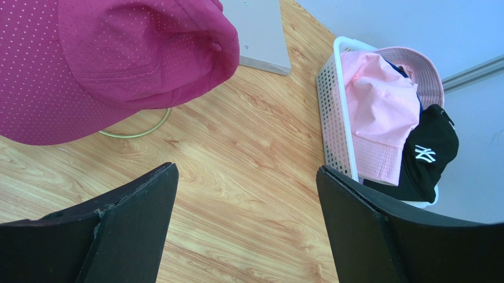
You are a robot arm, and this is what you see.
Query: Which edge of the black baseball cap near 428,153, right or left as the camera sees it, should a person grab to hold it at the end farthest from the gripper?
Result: right
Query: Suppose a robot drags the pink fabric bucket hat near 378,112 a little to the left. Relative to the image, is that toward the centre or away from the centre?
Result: toward the centre
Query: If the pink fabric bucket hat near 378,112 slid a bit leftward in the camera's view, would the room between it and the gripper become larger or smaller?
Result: smaller
